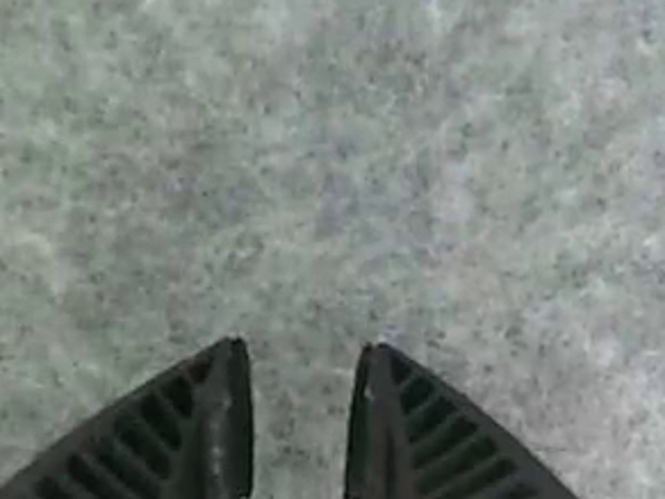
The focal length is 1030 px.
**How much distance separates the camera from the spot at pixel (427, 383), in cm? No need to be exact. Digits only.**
12

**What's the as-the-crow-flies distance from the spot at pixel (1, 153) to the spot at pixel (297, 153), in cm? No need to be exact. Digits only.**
4

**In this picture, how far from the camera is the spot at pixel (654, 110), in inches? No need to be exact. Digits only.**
5

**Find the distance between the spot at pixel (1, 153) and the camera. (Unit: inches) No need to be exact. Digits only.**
5

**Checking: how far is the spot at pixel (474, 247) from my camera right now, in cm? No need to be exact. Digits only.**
13

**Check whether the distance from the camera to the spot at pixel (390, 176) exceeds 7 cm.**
yes

